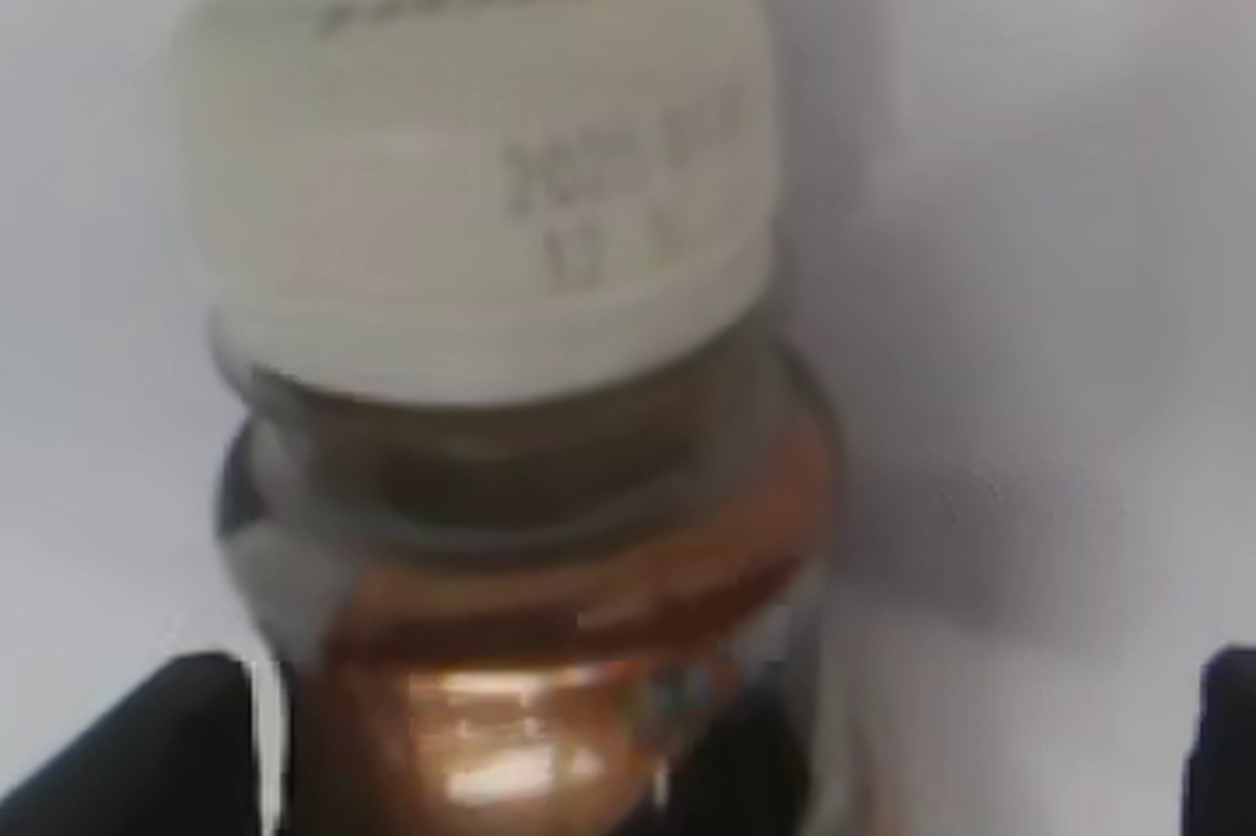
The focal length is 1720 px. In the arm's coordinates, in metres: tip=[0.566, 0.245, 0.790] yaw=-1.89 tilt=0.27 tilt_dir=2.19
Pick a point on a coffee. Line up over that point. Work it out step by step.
Coffee: pixel (533, 701)
Spot straight below the gripper: (725, 780)
Error right in the picture: about -0.009 m
Error up in the picture: about 0.022 m
Picture right, in the arm's axes = (cos(yaw), sin(yaw)) = (cos(-1.89), sin(-1.89)) = (-0.314, -0.949)
Picture up, in the arm's axes = (-sin(yaw), cos(yaw)) = (0.949, -0.314)
Move = error right * picture right + error up * picture up = -0.009 * (-0.314, -0.949) + 0.022 * (0.949, -0.314) = (0.024, 0.002) m
Target = tip + move = (0.566, 0.245) + (0.024, 0.002) = (0.590, 0.247) m
Distance to move = sqrt(0.024^2 + 0.002^2) = 0.024 m
Lined up to begin with (within 0.02 m)? 0.024 >= 0.02, so no
